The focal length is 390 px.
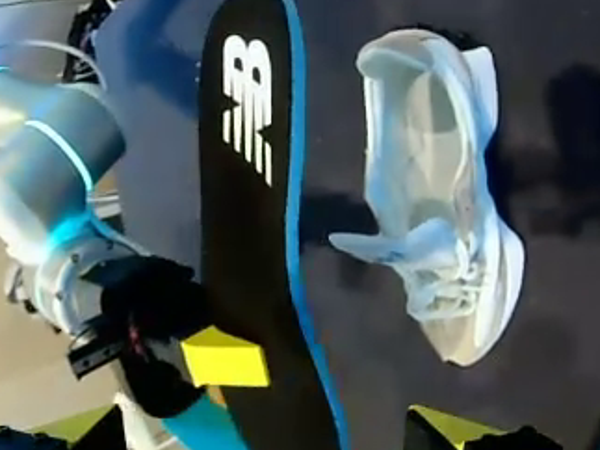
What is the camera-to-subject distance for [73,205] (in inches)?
13.06

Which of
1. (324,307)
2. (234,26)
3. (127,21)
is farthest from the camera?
(127,21)

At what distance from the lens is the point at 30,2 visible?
1456 mm

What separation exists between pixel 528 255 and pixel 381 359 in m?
0.230

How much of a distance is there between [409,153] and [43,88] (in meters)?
0.382

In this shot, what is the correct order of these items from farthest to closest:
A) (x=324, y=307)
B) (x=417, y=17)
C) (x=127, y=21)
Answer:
1. (x=127, y=21)
2. (x=324, y=307)
3. (x=417, y=17)

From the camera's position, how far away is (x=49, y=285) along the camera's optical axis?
288 mm

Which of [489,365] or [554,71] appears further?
[489,365]

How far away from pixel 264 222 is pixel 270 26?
0.072 meters

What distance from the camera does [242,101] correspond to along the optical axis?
0.478 feet

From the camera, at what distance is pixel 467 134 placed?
242mm

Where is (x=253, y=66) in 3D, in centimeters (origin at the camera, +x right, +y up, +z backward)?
(-1.6, 6.0, -13.8)

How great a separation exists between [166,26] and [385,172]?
534 millimetres

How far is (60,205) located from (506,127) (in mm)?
403

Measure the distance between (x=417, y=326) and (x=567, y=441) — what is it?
0.726ft

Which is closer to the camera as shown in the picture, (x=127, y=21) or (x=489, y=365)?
(x=489, y=365)

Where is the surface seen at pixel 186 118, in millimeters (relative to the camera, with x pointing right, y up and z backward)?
(-190, 186, -636)

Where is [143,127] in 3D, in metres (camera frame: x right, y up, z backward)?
(-0.322, 0.211, -0.762)

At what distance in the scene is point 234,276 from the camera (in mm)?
166

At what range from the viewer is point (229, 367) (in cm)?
17.1

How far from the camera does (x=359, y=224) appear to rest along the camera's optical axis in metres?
0.440

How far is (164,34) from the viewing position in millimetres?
626
